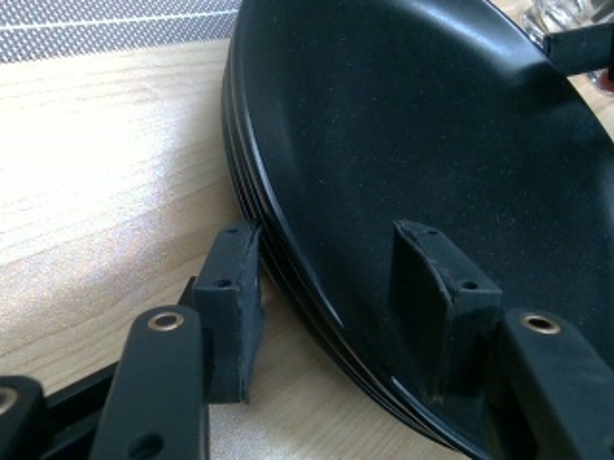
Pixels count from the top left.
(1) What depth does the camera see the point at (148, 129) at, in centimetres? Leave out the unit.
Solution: 14.1
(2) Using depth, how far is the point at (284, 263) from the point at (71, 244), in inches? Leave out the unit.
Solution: 2.5
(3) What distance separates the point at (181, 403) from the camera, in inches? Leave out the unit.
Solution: 2.1
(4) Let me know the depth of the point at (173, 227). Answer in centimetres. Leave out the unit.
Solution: 13.3
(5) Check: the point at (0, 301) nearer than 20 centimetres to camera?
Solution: yes
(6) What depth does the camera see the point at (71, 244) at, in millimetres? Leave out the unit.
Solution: 115
